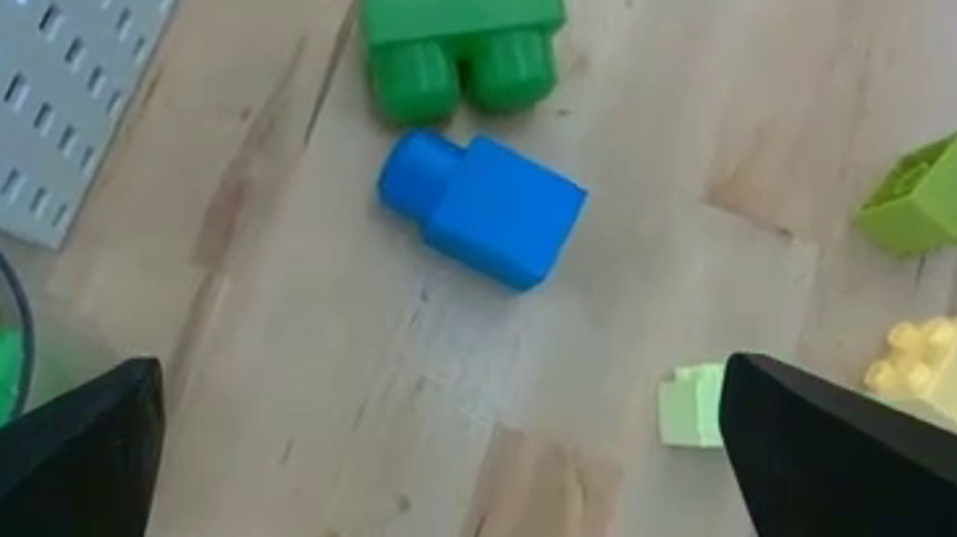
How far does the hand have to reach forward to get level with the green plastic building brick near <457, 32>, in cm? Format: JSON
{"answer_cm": 17.2}
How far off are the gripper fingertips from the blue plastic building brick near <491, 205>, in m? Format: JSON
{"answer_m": 0.147}
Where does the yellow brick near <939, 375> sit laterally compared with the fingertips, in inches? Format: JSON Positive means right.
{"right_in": 6.1}
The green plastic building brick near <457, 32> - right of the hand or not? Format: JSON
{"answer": true}
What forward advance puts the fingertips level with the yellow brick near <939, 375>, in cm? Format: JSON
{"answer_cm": 12.2}
